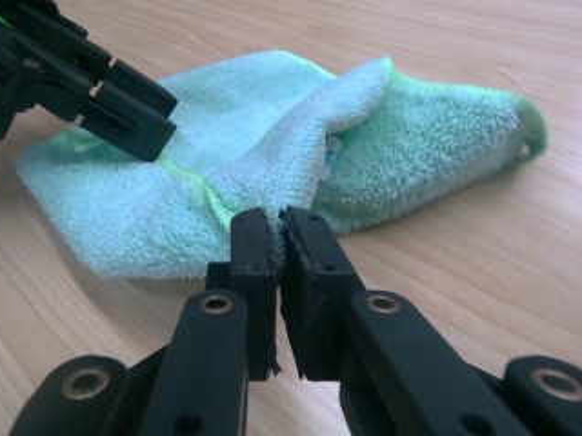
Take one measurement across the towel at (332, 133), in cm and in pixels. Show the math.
Physical size: about 21.2 cm
Opposite edges: (48, 215), (488, 89)
Size in pixels = sqrt((488 - 48)^2 + (215 - 89)^2) = 458 px
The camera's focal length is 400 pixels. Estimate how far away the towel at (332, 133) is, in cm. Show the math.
Distance from the camera = focal length * physical size / size in pixels = 400 * 21.2 / 458 = 18.5 cm
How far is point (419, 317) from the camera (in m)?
0.07
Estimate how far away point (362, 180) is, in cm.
17.6
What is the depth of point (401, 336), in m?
0.06
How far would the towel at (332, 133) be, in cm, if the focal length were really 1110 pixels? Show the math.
Distance from the camera = focal length * physical size / size in pixels = 1110 * 21.2 / 458 = 51.4 cm
